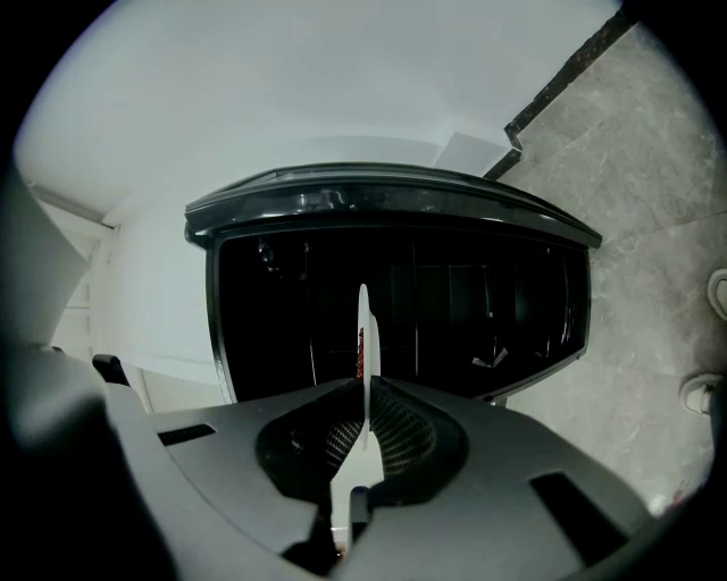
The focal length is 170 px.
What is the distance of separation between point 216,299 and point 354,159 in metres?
0.796

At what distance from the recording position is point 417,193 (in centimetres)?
22.5

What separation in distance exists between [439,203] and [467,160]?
0.810 meters

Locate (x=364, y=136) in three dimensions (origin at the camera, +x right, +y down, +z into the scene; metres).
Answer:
(-0.006, -0.687, 0.620)

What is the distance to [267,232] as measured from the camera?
0.259 meters

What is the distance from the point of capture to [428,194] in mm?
226

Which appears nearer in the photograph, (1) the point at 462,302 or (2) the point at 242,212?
(2) the point at 242,212

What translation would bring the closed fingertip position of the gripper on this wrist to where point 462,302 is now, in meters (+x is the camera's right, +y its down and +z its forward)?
(0.380, -0.003, 0.498)

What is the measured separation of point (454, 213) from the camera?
0.794 ft

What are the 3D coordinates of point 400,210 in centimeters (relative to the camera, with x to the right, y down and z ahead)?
(5.2, -11.7, 23.7)

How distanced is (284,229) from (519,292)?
738 mm

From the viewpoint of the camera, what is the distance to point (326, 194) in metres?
0.220

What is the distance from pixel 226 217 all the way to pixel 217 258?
8.1 centimetres

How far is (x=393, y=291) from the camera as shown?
579mm

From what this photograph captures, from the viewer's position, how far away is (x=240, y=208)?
221mm

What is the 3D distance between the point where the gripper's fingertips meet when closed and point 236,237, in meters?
0.304

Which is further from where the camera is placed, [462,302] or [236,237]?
[462,302]

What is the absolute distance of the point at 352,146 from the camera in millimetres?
650

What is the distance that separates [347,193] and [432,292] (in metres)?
0.479

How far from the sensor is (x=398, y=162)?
0.712 meters

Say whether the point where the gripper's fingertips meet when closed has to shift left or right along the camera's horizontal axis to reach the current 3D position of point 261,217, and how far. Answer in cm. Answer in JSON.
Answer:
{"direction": "left", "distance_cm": 15.4}

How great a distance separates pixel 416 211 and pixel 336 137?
0.714 m

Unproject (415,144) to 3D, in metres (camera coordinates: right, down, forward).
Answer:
(0.233, -0.677, 0.644)

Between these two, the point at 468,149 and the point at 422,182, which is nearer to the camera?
the point at 422,182
